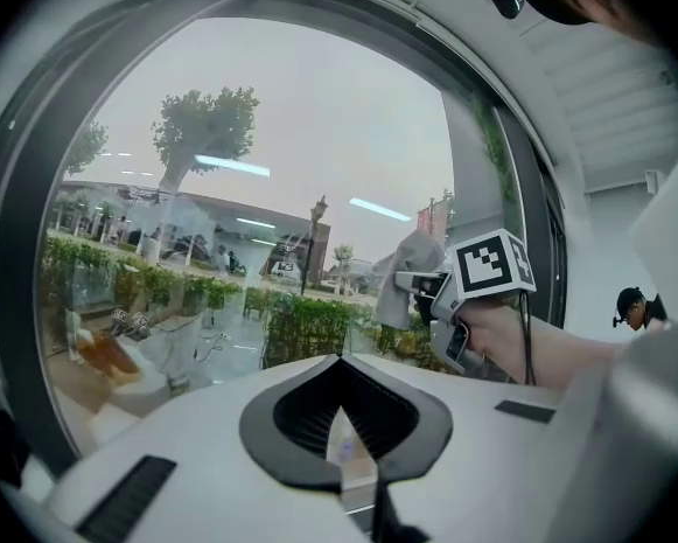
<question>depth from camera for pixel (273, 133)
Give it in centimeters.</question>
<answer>38.0 centimeters from the camera.</answer>
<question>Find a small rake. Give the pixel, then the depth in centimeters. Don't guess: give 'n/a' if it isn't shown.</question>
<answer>n/a</answer>
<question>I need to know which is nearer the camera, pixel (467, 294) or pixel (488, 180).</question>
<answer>Pixel (467, 294) is closest.</answer>
